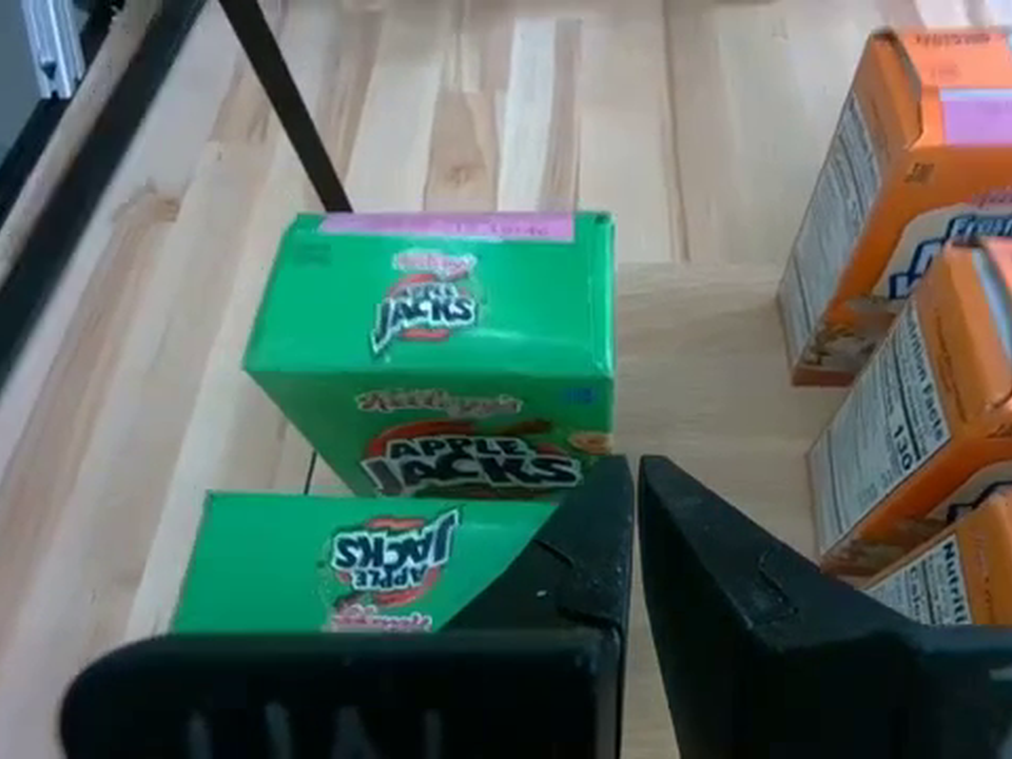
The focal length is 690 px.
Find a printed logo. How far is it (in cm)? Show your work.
Position in the image: (426, 306)
Edges: (378, 303), (477, 303)
Apparent size = 477 - 378 = 99 px
Physical size ≈ 1.9 cm
Depth = focal length × physical size / apparent size = 690 × 1.9 / 99 = 13.2 cm
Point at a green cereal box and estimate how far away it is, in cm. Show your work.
Position in the image: (426, 359)
Edges: (245, 356), (612, 356)
Apparent size = 612 - 245 = 367 px
Physical size ≈ 7.1 cm
Depth = focal length × physical size / apparent size = 690 × 7.1 / 367 = 13.3 cm
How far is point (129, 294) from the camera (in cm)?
34.8
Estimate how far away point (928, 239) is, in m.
0.184
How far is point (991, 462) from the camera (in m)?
0.139
